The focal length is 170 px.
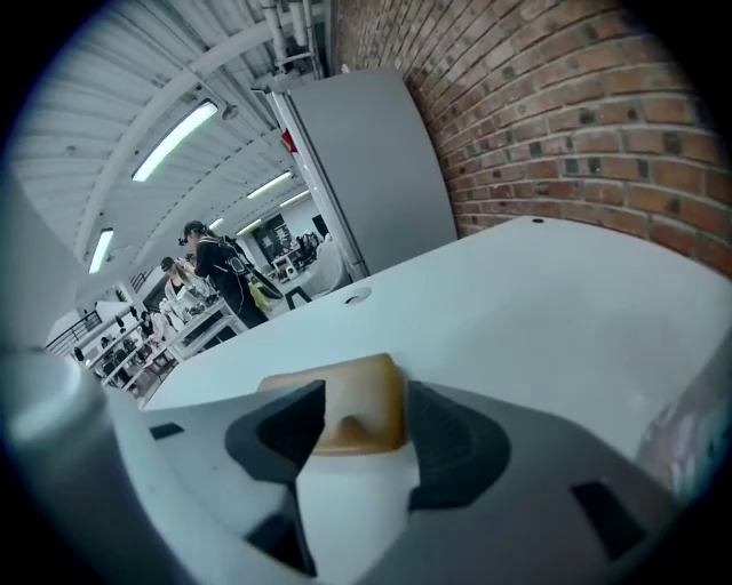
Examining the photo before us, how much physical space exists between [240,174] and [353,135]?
3.929 metres

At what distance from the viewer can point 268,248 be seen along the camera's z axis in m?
4.734

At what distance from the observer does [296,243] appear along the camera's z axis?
4983mm

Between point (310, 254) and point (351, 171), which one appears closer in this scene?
point (351, 171)

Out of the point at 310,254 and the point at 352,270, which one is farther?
the point at 310,254

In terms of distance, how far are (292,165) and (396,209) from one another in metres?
4.567

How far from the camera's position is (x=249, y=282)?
5.044ft

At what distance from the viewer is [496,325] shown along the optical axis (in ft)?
0.475

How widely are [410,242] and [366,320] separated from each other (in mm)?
633

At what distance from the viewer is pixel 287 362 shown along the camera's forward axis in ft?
0.743

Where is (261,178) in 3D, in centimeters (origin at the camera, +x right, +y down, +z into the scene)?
(-258.8, -291.3, 343.1)

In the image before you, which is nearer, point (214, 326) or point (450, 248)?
point (450, 248)

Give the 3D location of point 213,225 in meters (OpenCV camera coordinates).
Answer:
(-4.108, -1.897, 3.585)

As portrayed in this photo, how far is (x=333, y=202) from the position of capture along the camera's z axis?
656 mm

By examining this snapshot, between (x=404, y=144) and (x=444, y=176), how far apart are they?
28.2 cm

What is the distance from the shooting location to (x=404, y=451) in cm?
8.8

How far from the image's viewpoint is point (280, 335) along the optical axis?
11.99 inches
